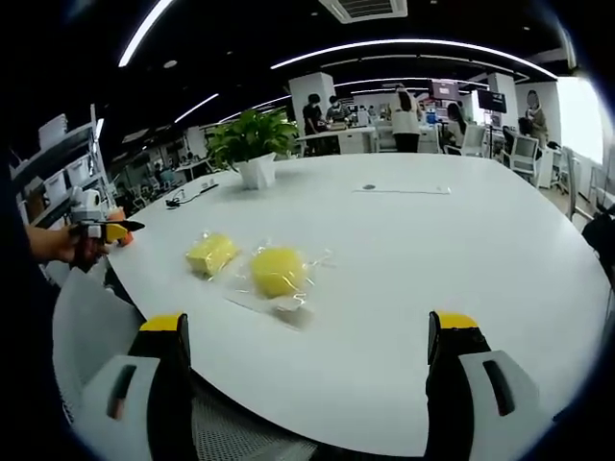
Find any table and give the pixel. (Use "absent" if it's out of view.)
(x=462, y=251)
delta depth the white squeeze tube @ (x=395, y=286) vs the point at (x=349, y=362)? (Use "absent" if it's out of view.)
absent
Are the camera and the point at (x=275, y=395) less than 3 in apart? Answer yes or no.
no
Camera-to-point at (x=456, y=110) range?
70.9 in
